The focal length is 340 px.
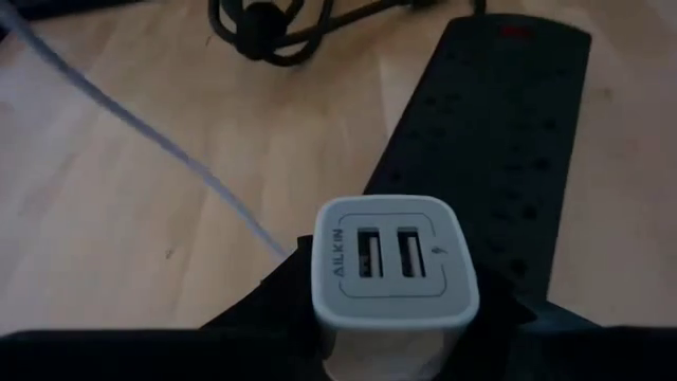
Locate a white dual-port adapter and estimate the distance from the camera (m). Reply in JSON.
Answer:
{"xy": [394, 264], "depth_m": 0.076}

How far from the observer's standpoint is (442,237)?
7.9 cm

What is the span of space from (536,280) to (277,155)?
0.18 metres

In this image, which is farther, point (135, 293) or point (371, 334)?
point (135, 293)

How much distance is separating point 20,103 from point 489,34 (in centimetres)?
45.4

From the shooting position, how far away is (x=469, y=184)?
186mm

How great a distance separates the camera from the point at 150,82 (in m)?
0.33

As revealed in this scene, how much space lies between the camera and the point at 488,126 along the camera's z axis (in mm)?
207

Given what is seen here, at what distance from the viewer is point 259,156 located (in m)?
0.26

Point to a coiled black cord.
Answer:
[269,25]

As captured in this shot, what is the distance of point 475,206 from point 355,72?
0.546 feet

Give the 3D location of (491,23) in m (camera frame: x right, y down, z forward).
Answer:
(0.114, -0.128, 0.257)

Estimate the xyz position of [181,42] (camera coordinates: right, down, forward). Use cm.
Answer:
(-17.1, -16.1, 36.3)

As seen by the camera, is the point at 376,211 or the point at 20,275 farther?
the point at 20,275

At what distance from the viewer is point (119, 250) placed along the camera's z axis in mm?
232

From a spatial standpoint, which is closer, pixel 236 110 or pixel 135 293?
pixel 135 293

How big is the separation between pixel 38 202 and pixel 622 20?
0.49 metres

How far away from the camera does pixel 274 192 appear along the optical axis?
9.24 inches

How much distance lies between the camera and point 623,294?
167 millimetres
